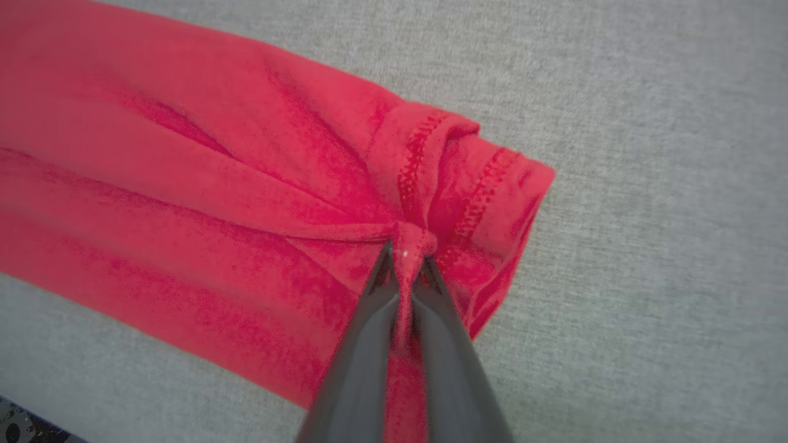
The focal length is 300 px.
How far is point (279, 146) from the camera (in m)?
0.112
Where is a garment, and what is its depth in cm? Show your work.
Location: (220, 170)
Opposite edges: (180, 347), (290, 53)
Span in the image = √((290 - 180)² + (347 - 53)²) = 314 px
Physical span ≈ 12.4 cm
Depth = focal length × physical span / span in the image = 300 × 12.4 / 314 = 11.8 cm
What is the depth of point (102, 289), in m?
0.126
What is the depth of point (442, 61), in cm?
11.5
